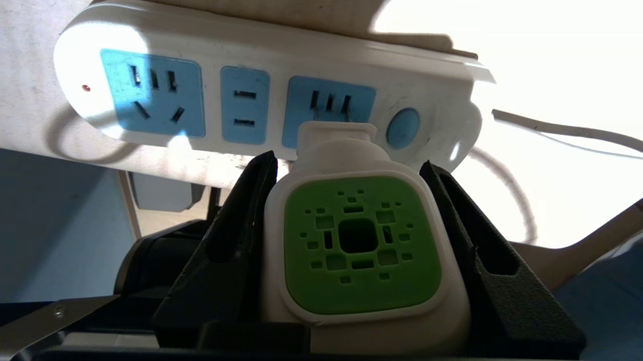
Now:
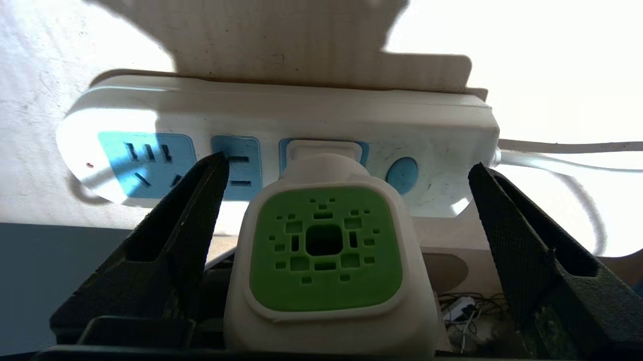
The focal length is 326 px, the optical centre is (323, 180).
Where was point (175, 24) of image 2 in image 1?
out of view
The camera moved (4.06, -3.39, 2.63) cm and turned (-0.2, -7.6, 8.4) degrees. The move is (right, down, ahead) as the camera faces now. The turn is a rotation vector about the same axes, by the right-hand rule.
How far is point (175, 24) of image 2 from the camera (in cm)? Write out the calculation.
Same point in image 1: out of view, so can't triangulate
Depth by eye ≈ 12.4 cm
